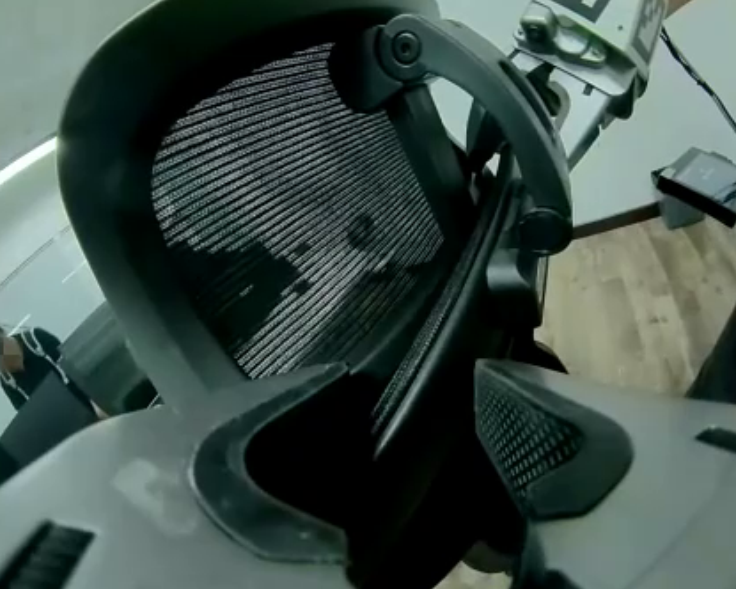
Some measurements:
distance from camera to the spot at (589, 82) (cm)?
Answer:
roughly 13.0 centimeters
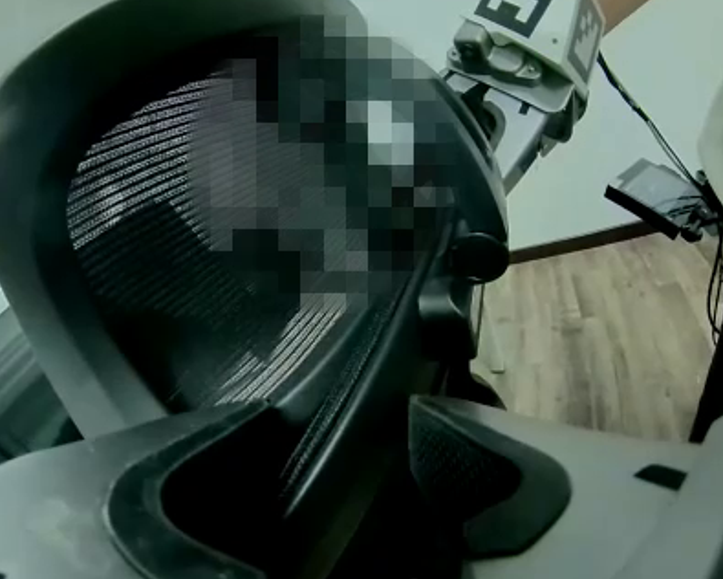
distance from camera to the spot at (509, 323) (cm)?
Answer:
roughly 130.5 centimeters
